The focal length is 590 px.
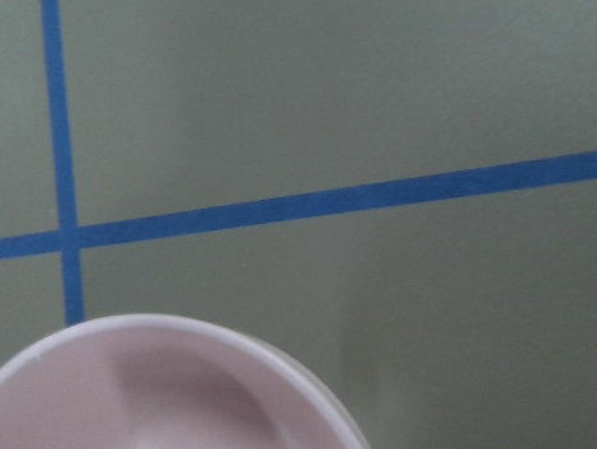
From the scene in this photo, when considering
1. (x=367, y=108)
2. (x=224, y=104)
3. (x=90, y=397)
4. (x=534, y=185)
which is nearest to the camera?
(x=90, y=397)

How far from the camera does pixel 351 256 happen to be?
23.1 cm

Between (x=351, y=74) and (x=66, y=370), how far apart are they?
147mm

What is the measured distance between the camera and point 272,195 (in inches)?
9.55

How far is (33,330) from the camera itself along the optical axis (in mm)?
276

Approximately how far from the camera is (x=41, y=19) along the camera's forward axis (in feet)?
0.930

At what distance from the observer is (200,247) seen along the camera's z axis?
0.252 metres

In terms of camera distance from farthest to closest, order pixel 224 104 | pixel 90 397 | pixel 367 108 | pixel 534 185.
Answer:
1. pixel 224 104
2. pixel 367 108
3. pixel 534 185
4. pixel 90 397

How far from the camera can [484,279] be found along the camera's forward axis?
8.43 inches

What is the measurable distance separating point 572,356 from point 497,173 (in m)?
0.071

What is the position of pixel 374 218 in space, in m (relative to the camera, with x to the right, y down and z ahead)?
(0.030, -0.002, 0.228)

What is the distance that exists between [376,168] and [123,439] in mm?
131

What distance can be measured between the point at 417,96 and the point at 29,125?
0.181m

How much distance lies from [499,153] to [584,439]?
0.349 ft

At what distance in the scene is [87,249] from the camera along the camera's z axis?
0.269 metres

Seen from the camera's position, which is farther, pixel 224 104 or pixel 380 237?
pixel 224 104

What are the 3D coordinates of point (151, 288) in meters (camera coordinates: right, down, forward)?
(-0.063, 0.027, 0.258)

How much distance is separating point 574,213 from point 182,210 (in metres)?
0.157

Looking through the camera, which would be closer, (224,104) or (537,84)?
(537,84)

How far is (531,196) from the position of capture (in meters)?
0.210

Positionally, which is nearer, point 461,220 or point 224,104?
point 461,220

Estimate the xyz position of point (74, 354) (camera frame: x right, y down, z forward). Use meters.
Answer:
(-0.065, 0.038, 0.175)

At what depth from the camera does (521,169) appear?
0.695ft
